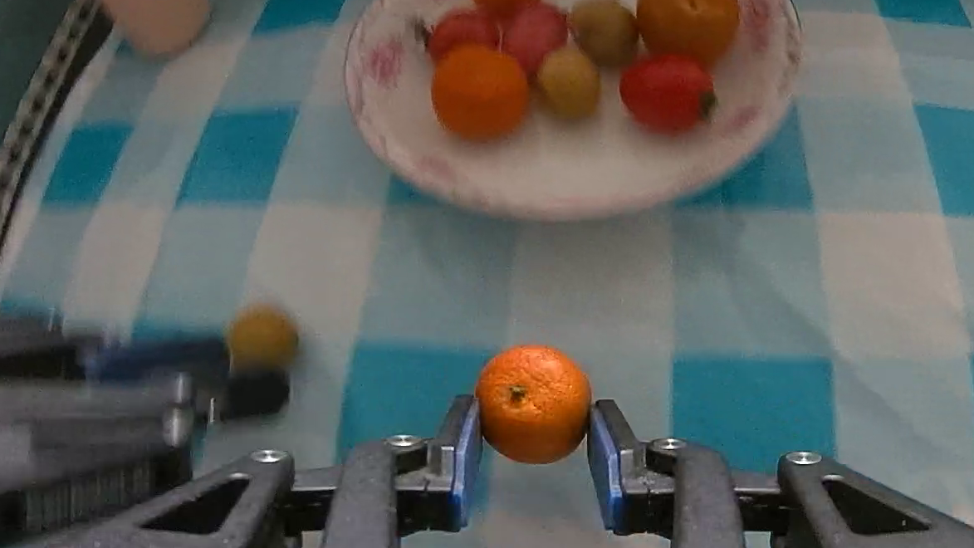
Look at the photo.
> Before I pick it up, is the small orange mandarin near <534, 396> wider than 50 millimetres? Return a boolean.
false
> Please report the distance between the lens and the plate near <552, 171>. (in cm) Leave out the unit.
22.9
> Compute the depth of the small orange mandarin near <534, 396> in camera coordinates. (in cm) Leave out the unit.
13.6
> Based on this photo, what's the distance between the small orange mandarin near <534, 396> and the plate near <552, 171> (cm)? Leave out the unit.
11.4
